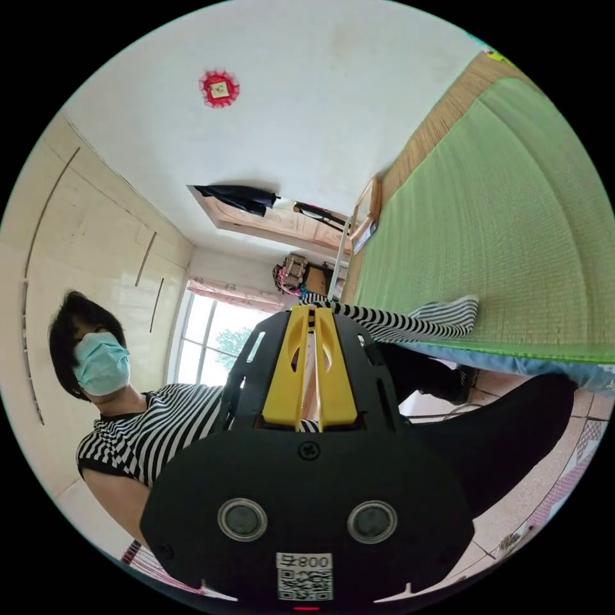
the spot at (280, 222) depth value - 209.0 cm.
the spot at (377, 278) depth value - 89.5 cm.
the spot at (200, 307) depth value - 343.4 cm.
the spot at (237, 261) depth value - 325.1 cm.
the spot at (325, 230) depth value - 208.7 cm.
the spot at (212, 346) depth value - 348.3 cm.
